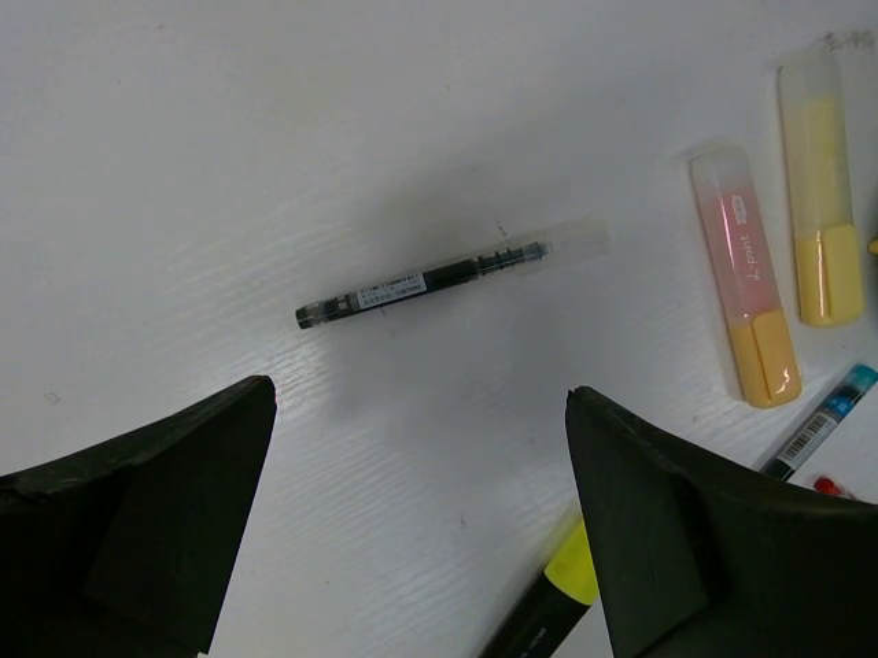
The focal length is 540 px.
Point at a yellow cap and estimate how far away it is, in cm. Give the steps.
Location: (760, 343)
Edges: (755, 317), (776, 405)
Size in the image = sqrt((776 - 755)^2 + (405 - 317)^2) = 90 px
Physical size ≈ 4.2 cm
Depth = focal length * physical size / size in the image = 540 * 4.2 / 90 = 25.2 cm
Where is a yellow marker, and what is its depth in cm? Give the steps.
Location: (815, 140)
Edges: (808, 50), (834, 325)
Size in the image = sqrt((834 - 808)^2 + (325 - 50)^2) = 276 px
Physical size ≈ 12.3 cm
Depth = focal length * physical size / size in the image = 540 * 12.3 / 276 = 24.1 cm
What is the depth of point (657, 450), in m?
0.10
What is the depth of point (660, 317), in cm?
24.9
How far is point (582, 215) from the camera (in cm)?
24.2
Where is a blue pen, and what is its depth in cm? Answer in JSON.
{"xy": [858, 383], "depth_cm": 25.1}
